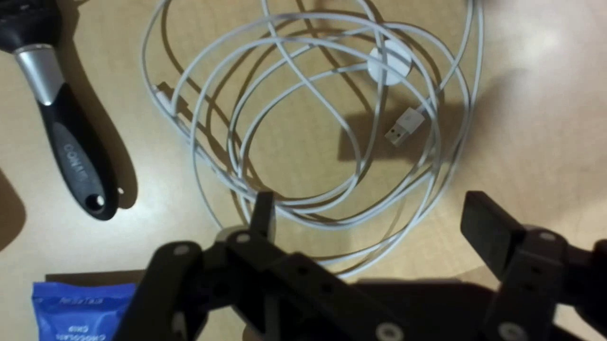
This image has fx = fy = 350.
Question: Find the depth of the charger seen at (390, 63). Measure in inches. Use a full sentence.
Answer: The estimated depth of the charger seen at (390, 63) from the camera is 9.0 inches.

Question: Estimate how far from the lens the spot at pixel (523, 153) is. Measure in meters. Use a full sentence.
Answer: From the lens, the spot at pixel (523, 153) is about 0.244 meters away.

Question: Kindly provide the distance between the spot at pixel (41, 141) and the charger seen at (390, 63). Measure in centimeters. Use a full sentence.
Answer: Taking depth into account, the spot at pixel (41, 141) and the charger seen at (390, 63) are 24.1 centimeters apart.

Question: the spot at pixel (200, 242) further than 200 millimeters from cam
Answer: Yep

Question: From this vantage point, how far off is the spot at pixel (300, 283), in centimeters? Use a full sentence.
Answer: Relative to the camera, the spot at pixel (300, 283) sits at a depth of 8.7 centimeters.

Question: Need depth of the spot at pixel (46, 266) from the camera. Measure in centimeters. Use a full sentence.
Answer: The depth of the spot at pixel (46, 266) is 25.1 centimeters.

